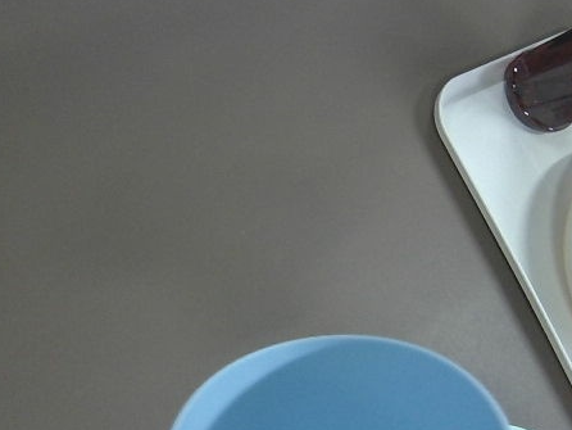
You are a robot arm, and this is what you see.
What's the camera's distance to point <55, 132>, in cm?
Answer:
about 32.7 cm
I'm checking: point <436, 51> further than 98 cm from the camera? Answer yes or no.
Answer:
no
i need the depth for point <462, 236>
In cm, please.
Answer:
about 40.6 cm
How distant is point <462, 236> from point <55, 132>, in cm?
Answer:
about 26.5 cm
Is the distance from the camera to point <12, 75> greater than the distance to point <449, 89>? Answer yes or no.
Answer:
no
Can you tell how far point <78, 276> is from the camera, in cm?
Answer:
about 31.2 cm
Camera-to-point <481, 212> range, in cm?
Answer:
about 41.3 cm
